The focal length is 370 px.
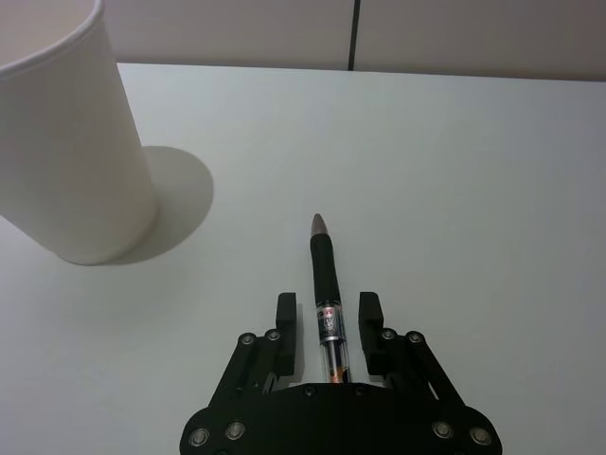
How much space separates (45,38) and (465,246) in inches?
9.00

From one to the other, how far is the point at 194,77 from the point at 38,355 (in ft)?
0.75

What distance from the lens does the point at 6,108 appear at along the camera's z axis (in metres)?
0.11

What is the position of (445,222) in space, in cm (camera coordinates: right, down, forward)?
(8.2, -0.3, 21.8)

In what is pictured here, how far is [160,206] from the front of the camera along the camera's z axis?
0.22 metres

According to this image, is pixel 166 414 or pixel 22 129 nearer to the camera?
pixel 22 129

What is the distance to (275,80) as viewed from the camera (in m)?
0.30

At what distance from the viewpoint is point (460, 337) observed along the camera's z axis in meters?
0.18

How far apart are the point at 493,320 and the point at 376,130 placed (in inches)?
5.83

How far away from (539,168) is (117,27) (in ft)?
1.11

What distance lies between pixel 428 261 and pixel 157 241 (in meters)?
0.15

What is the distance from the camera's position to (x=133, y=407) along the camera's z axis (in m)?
0.16

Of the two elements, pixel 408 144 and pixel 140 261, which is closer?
pixel 140 261

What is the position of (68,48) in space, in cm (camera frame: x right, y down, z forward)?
(-7.6, -5.7, 11.8)

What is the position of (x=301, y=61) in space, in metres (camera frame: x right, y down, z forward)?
(-0.003, -0.142, 0.316)

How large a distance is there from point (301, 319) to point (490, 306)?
0.315 ft

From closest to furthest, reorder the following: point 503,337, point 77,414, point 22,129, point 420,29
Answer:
point 22,129 → point 77,414 → point 503,337 → point 420,29

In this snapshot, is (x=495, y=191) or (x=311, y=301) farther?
(x=495, y=191)

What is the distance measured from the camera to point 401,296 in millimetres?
189

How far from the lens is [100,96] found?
0.464 feet

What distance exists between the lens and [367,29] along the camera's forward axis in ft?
0.95

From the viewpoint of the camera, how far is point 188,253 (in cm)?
20.3

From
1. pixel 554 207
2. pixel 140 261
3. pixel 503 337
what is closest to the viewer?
pixel 503 337
